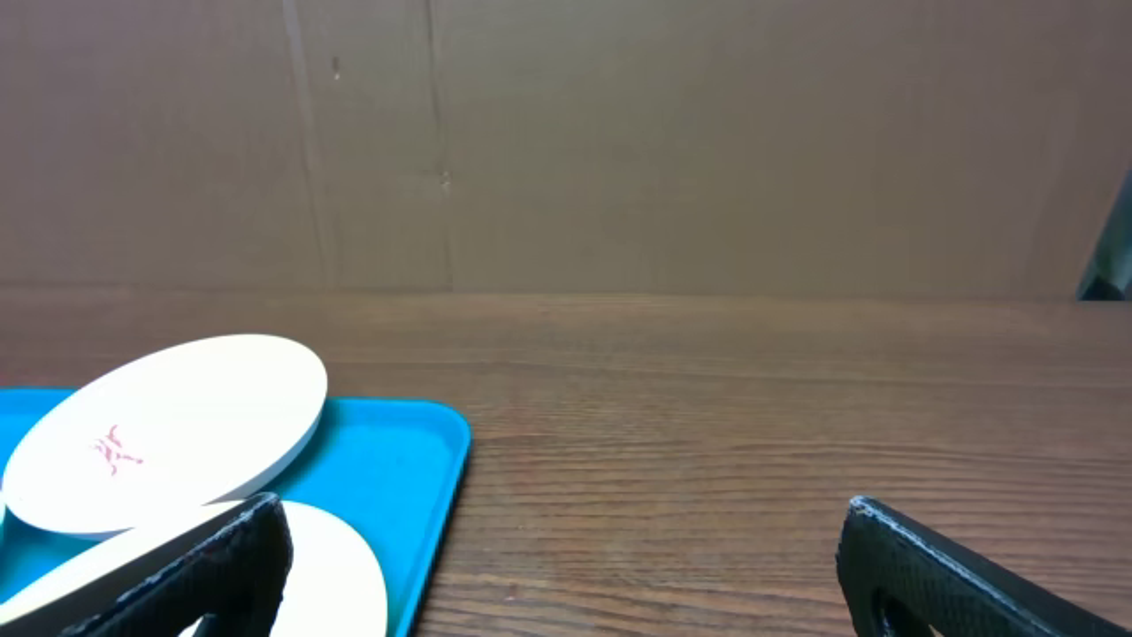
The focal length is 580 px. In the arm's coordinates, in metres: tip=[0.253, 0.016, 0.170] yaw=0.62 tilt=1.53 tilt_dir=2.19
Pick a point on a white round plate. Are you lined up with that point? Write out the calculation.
White round plate: pixel (186, 427)
Going straight down, the gripper lands: below the picture
Gap right in the picture ≈ -0.269 m
Gap up in the picture ≈ 0.251 m
Picture right, in the arm's axes = (cos(yaw), sin(yaw)) = (cos(0.62), sin(0.62)) = (0.814, 0.581)
Picture up, in the arm's axes = (-sin(yaw), cos(yaw)) = (-0.581, 0.814)
Move = gap right × picture right + gap up × picture up = -0.269 × (0.814, 0.581) + 0.251 × (-0.581, 0.814) = (-0.365, 0.048) m
Target = tip + move = (0.253, 0.016) + (-0.365, 0.048) = (-0.112, 0.064) m
Length of the move = √((-0.365)² + 0.048²) = 0.368 m
Lined up (within 0.02 m)? 0.368 ≥ 0.02, so no
